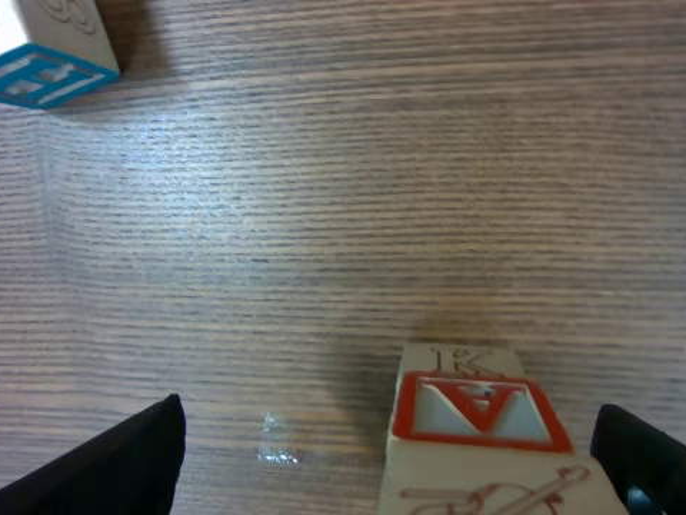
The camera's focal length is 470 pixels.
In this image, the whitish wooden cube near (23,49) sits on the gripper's left.
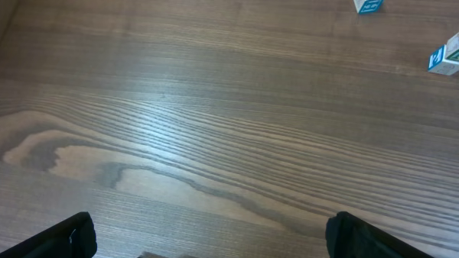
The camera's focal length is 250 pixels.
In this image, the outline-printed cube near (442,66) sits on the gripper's right.
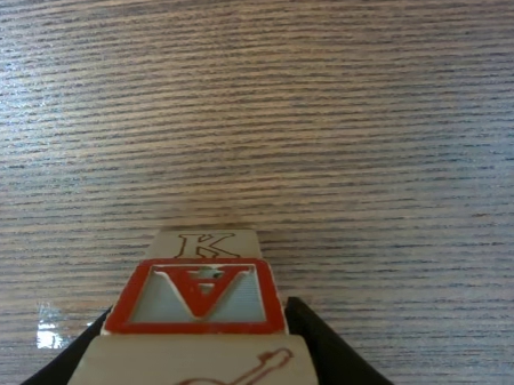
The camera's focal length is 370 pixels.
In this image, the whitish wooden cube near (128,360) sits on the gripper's left.
